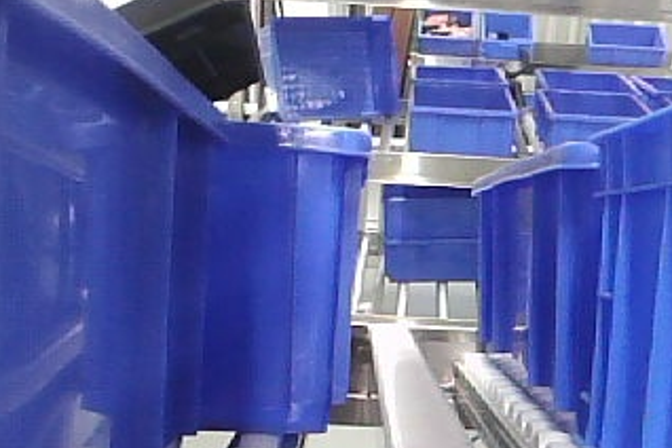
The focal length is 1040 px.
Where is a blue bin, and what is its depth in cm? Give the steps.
Location: (284, 239)
Endpoints: (213, 272), (352, 286)
Span in the image = √((352 − 213)² + (286 − 272)²) = 140 px
Physical span ≈ 7.5 cm
Depth = focal length × physical span / span in the image = 1040 × 7.5 / 140 = 55.7 cm
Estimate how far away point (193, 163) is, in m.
0.467
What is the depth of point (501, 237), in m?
0.828
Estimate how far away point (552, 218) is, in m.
0.623
